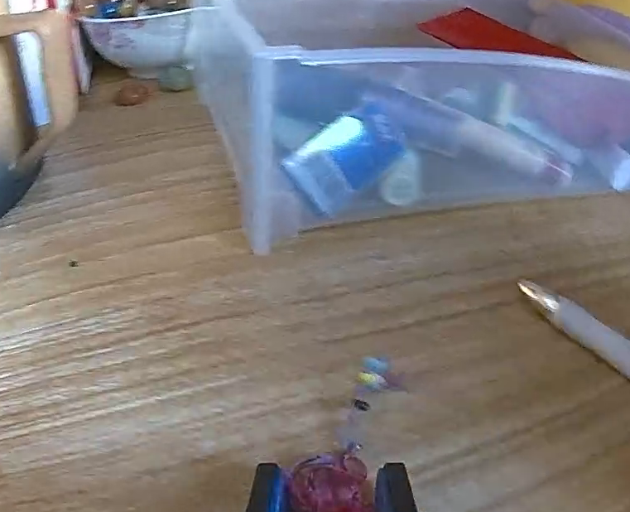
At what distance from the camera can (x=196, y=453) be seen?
12.8cm

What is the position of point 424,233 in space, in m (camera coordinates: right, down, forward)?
(0.044, -0.010, 0.203)

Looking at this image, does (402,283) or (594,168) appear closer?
(402,283)

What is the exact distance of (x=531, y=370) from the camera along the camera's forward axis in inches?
6.10

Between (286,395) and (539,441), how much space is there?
7.8cm

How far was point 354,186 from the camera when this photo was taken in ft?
0.619

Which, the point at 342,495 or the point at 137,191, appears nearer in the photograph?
the point at 342,495

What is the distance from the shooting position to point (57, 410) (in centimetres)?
13.5

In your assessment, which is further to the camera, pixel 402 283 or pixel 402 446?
pixel 402 283

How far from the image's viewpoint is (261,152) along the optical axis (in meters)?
0.160

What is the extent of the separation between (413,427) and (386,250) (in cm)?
7.5

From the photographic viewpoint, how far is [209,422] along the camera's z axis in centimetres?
13.6

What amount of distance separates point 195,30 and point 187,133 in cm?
5.9

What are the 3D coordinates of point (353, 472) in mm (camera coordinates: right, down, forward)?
(9, 52, 114)

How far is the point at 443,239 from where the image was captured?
20.1cm

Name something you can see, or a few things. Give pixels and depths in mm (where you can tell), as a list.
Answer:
- thin beaded strand (374, 376)
- small translucent pink charm (330, 509): 107 mm
- clear plastic bin (417, 66)

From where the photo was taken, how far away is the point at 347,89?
15.5 cm

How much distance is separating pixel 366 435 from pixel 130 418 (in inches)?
2.70
